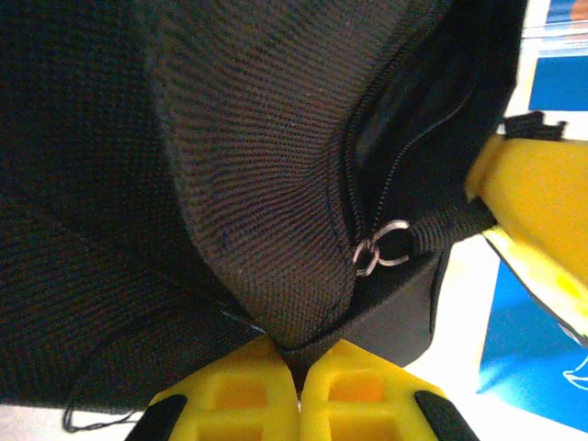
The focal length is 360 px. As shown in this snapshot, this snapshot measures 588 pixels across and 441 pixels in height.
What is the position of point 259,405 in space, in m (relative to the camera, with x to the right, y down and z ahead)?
(-0.006, 0.033, 0.064)

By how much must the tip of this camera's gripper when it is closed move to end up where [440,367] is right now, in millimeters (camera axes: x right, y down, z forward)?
(279, 251, 597)

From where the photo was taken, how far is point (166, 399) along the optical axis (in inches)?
2.47

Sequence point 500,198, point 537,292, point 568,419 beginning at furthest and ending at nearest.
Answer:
1. point 568,419
2. point 537,292
3. point 500,198

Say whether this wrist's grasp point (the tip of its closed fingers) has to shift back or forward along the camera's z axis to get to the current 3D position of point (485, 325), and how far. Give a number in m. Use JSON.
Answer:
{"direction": "forward", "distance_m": 0.568}

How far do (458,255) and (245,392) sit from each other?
701 mm

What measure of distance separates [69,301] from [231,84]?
53 millimetres

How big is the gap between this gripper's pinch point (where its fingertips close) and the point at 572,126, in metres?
0.743

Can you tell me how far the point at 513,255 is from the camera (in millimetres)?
100

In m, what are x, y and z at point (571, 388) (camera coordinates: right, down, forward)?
(0.462, 0.283, 0.597)

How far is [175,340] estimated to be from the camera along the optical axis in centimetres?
8.5

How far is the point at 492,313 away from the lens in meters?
0.658

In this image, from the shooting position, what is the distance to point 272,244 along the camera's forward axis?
6.9 centimetres

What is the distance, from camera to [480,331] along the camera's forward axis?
0.665 meters

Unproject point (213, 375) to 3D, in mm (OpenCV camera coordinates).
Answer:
(-16, 31, 71)

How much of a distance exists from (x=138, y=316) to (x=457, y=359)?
2.400ft

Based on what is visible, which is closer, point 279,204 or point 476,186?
point 279,204

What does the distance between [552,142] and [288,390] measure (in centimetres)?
7.6

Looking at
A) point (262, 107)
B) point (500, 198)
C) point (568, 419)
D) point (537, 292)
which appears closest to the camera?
point (262, 107)

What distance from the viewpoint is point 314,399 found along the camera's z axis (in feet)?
0.204

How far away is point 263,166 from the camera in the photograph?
0.218 feet

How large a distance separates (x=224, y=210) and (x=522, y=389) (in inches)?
29.99

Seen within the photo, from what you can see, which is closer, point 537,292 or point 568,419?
point 537,292

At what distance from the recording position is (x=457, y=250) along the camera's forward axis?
2.276 ft

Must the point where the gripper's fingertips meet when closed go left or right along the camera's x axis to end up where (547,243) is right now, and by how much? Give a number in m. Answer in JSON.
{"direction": "right", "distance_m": 0.053}
